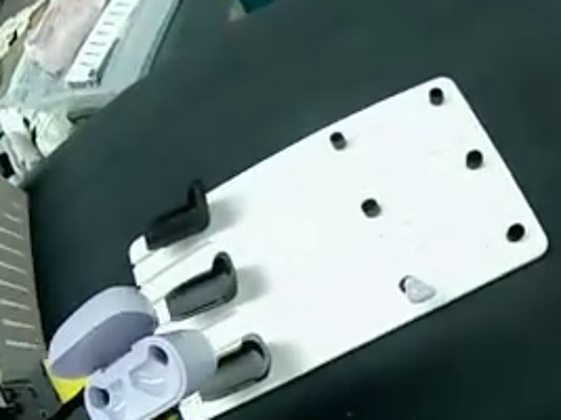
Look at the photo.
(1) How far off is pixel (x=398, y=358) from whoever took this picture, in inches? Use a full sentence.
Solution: The distance from the camera to pixel (x=398, y=358) is 10.9 inches.
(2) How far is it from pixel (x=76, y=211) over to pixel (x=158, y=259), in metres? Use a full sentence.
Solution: Pixel (x=158, y=259) lies at a distance from pixel (x=76, y=211) of about 0.144 metres.
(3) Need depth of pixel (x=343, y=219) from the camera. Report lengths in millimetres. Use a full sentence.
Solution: Measured from the camera, pixel (x=343, y=219) is 311 millimetres away.
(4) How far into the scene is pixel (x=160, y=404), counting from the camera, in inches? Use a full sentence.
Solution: The estimated depth of pixel (x=160, y=404) from the camera is 5.2 inches.
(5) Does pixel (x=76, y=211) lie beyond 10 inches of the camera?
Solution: yes
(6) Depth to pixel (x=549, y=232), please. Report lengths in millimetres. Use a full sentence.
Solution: Pixel (x=549, y=232) is at a depth of 264 millimetres.
